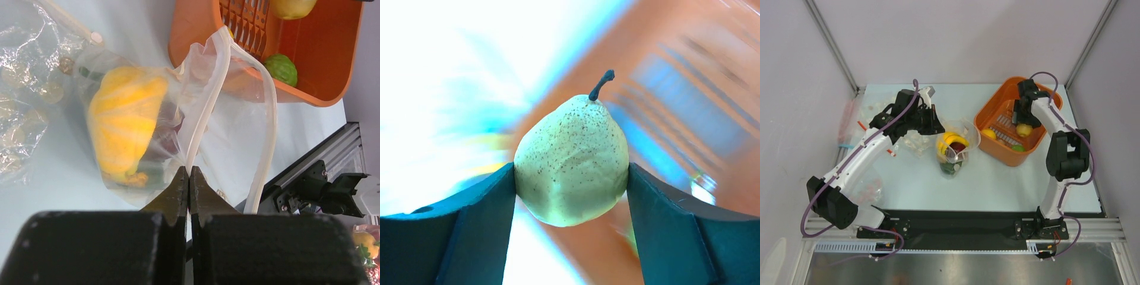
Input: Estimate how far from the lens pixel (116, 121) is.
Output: Around 228 millimeters.
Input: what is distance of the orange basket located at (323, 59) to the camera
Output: Around 405 millimeters.
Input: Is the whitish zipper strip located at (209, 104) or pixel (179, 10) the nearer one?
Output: The whitish zipper strip located at (209, 104).
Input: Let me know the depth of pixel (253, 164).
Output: Around 501 millimeters.
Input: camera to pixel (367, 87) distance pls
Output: Around 644 millimeters.
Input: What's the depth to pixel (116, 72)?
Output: Around 246 millimeters.
